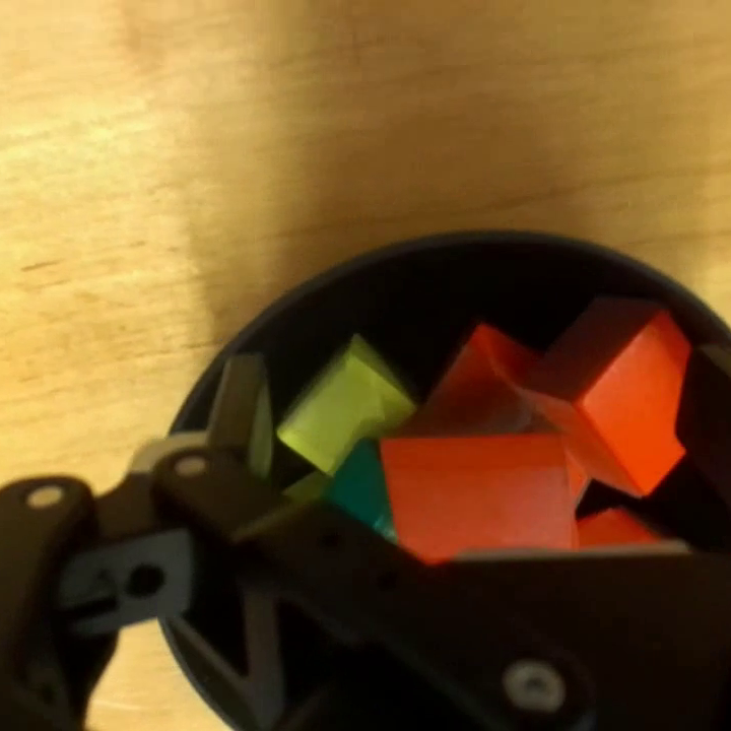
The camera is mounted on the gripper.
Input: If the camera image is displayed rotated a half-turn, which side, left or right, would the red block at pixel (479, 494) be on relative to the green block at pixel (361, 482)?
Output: left
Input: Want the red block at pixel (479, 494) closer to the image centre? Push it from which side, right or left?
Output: right
